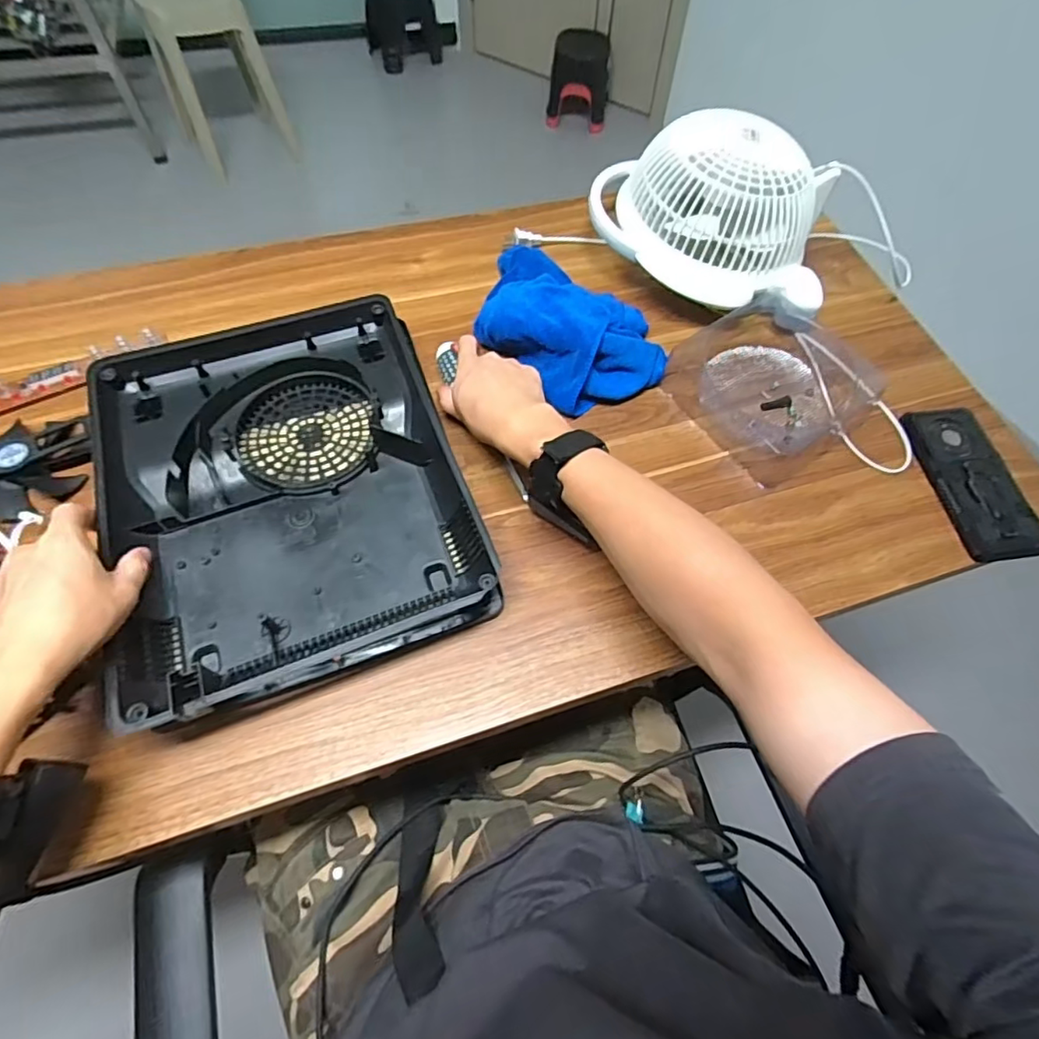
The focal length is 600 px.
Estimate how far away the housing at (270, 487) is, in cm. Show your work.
Opposite edges: (103, 672), (499, 572)
True size ≈ 35.3 cm
Size in pixels = √((499 - 103)² + (672 - 572)²) = 408 px
Distance = focal length × true size / size in pixels = 600 × 35.3 / 408 = 51.9 cm
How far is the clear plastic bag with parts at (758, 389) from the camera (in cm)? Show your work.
Opposite edges: (706, 326), (827, 446)
True size ≈ 17.9 cm
Size in pixels = √((827 - 706)² + (446 - 326)²) = 170 px
Distance = focal length × true size / size in pixels = 600 × 17.9 / 170 = 63.2 cm
